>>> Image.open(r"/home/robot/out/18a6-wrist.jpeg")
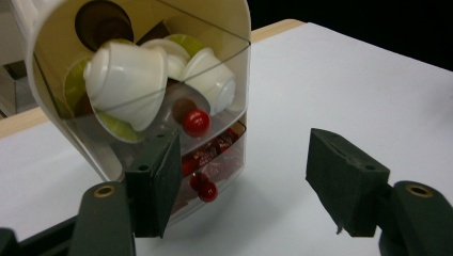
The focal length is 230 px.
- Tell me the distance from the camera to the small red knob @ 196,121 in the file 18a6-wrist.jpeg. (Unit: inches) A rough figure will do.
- roughly 5 inches
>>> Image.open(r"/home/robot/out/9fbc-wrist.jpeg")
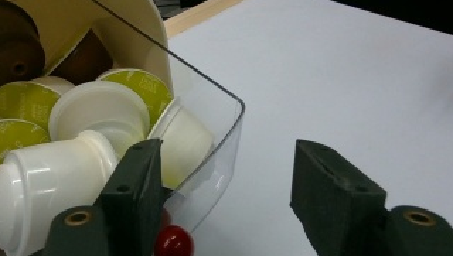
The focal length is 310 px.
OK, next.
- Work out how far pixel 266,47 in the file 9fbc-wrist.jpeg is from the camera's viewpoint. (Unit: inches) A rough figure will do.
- roughly 18 inches
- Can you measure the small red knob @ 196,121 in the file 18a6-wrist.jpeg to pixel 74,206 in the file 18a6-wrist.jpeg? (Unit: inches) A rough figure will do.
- roughly 8 inches
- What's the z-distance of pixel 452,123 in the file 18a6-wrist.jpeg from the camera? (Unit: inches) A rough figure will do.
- roughly 13 inches
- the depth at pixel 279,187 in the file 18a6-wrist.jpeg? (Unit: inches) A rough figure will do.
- roughly 10 inches
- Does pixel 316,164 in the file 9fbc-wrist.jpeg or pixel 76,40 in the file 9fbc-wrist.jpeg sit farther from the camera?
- pixel 76,40 in the file 9fbc-wrist.jpeg
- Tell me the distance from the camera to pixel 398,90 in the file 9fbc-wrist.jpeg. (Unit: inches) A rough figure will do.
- roughly 15 inches
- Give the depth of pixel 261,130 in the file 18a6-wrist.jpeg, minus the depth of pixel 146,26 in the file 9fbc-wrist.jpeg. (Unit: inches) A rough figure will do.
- 7 inches
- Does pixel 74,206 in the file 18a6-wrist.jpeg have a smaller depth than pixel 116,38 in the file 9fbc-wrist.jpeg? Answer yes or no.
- no
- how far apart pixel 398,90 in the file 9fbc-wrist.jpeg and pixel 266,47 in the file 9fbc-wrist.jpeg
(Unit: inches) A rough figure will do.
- roughly 7 inches
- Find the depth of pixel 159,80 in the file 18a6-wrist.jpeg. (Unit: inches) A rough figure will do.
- roughly 5 inches
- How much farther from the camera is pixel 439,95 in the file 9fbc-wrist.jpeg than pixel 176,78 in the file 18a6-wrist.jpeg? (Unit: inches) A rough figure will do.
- 8 inches
